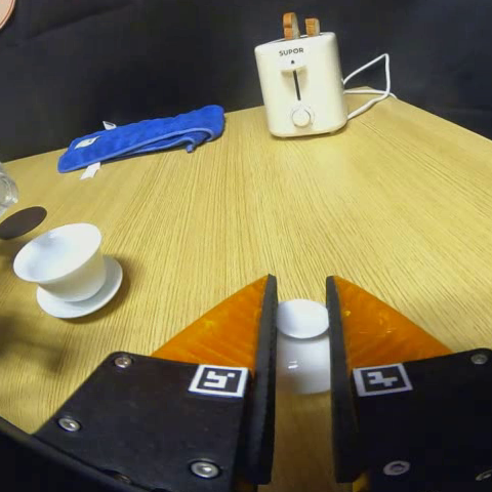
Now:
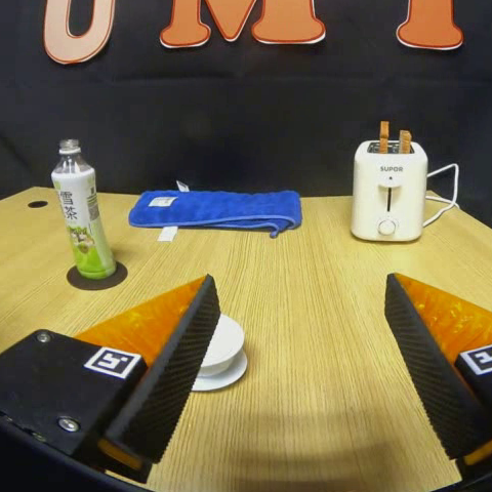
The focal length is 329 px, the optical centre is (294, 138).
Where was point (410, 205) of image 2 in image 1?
[322, 89]
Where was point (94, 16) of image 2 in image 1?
out of view
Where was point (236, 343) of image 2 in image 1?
[92, 246]
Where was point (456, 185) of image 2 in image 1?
[388, 74]
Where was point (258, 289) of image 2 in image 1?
[162, 203]
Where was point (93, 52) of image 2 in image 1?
[4, 20]
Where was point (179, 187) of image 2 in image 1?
[106, 126]
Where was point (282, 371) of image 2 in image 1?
[163, 288]
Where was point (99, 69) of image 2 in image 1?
[12, 32]
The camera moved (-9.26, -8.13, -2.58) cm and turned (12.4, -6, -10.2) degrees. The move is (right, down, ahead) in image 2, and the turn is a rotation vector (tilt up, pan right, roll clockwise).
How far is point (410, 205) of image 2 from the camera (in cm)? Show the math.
In image 1: (322, 89)
Lens distortion: too large to triangulate
Depth by eye: about 49.8 cm
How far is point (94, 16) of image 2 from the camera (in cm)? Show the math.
In image 1: out of view, so can't triangulate
Depth by eye: about 63.1 cm
